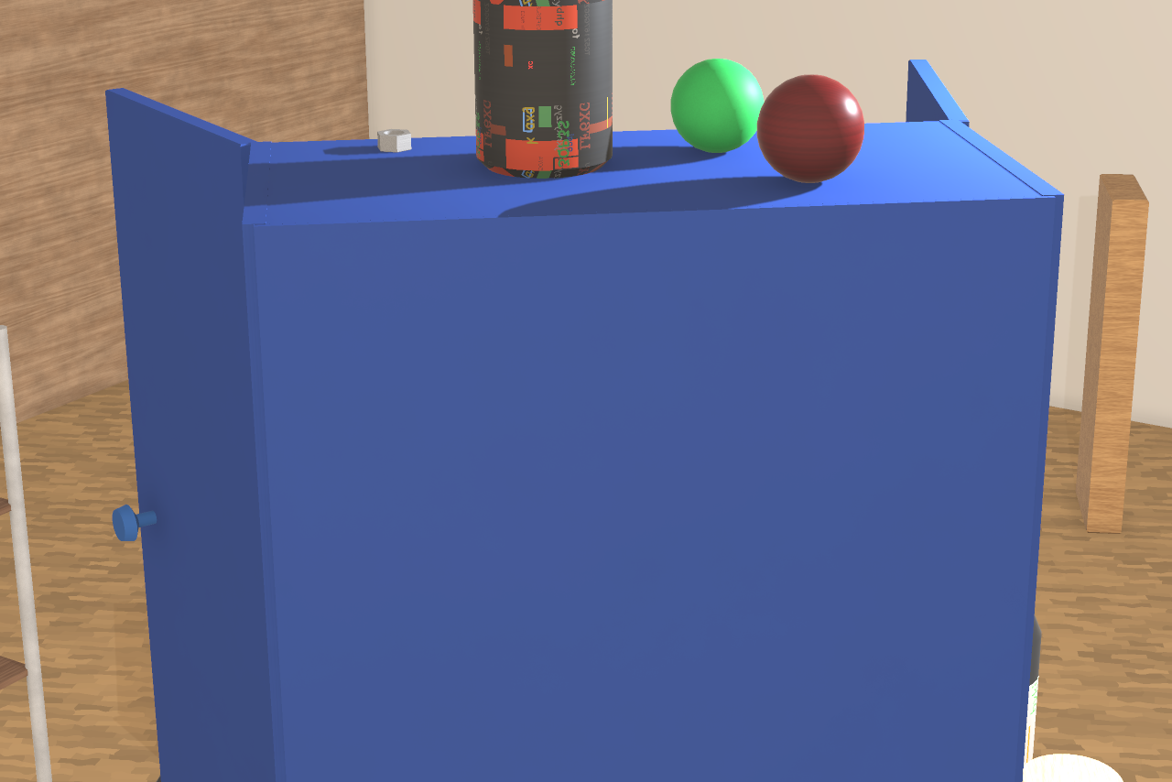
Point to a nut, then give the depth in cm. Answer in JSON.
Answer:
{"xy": [394, 140], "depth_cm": 129.0}

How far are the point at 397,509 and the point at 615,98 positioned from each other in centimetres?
438.6

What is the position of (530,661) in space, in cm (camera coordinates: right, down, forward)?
(-3.2, 15.8, 123.0)

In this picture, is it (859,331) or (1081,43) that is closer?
(859,331)

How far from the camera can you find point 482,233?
1142 mm

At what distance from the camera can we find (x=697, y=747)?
4.141 feet

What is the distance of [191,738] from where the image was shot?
1.590 meters

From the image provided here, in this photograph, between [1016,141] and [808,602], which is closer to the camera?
[808,602]

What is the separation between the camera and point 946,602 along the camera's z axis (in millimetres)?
1251

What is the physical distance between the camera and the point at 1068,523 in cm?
439.1

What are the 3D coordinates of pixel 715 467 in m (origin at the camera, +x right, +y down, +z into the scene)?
(0.074, 0.044, 1.204)

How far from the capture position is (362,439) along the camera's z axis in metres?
1.172

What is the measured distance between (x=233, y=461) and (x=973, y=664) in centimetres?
50.9

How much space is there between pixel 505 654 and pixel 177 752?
19.50 inches

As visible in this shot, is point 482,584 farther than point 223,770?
No

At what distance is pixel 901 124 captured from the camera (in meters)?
1.363

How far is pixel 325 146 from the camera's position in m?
1.310

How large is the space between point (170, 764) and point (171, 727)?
1.43 inches
